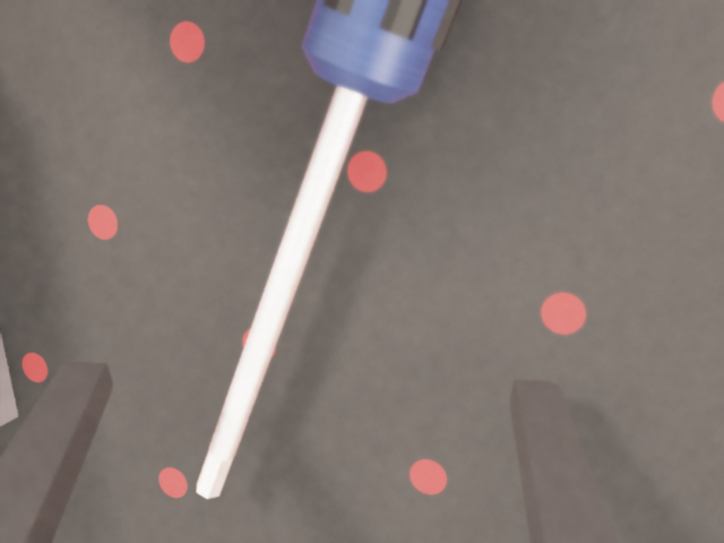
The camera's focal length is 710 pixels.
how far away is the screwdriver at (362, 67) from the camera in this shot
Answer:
103 mm.
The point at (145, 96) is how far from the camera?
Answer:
138 mm.
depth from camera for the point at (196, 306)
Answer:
146 mm.
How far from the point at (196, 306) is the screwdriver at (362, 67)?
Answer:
66 mm.
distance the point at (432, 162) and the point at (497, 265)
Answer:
21 mm.
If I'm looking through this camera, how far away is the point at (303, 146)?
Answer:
130 mm.
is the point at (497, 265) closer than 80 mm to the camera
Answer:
No.
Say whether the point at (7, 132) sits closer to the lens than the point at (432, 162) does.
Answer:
No.
